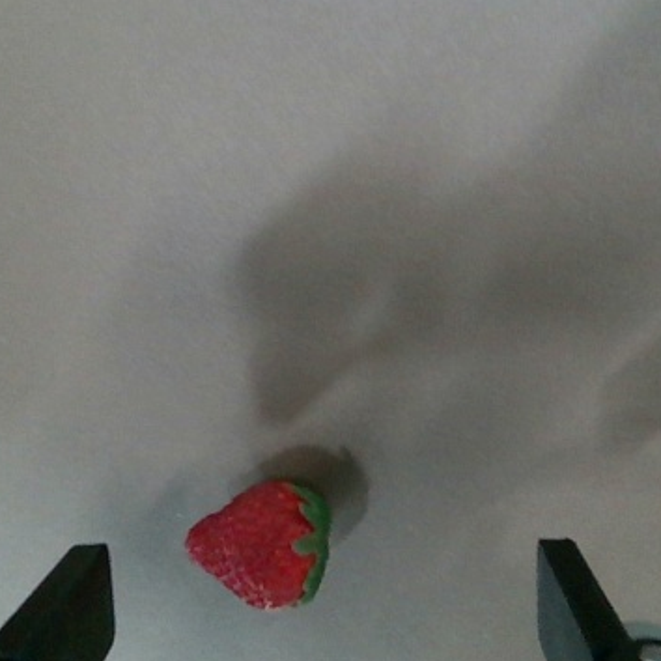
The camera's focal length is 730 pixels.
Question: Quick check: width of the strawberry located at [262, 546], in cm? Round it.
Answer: 3 cm, roughly.

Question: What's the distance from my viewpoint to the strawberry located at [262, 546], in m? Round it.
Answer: Its depth is about 0.18 m.

